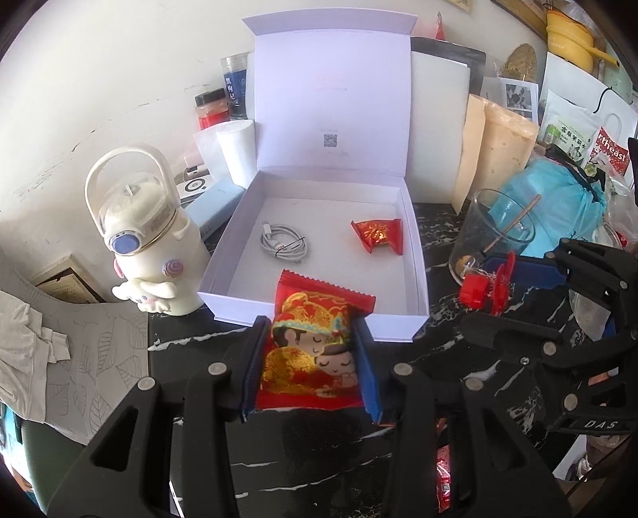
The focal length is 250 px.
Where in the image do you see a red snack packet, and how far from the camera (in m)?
[316, 342], 0.099 m

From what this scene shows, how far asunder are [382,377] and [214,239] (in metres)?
0.33

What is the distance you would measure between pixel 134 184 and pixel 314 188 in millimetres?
257

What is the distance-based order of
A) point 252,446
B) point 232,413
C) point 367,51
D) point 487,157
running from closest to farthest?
point 232,413 < point 252,446 < point 367,51 < point 487,157

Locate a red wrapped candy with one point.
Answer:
(379, 235)

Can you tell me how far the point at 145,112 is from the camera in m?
0.35

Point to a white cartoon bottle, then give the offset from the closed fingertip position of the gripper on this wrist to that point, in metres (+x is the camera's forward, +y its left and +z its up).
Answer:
[148, 238], offset (0.044, 0.138, 0.050)

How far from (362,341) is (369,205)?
30.8 centimetres

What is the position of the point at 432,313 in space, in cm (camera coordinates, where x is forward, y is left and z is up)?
(25.4, -14.0, -6.7)

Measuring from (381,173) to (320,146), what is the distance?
3.79 inches

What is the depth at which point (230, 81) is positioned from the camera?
0.34m

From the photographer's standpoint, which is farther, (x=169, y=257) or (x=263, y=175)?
(x=263, y=175)

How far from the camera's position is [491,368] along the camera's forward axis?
0.655 feet

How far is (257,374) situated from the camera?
0.270 feet

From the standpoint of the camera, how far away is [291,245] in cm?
32.4

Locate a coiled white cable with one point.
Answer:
(282, 243)

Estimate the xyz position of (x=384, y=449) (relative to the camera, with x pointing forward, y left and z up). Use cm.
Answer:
(16.7, -6.9, -17.9)

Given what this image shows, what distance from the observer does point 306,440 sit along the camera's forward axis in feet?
0.59

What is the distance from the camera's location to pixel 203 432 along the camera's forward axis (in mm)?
46

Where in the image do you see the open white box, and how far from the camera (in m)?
[332, 246], 0.321 m

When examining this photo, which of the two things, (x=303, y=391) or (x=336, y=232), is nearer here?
(x=303, y=391)

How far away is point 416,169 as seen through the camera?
335mm
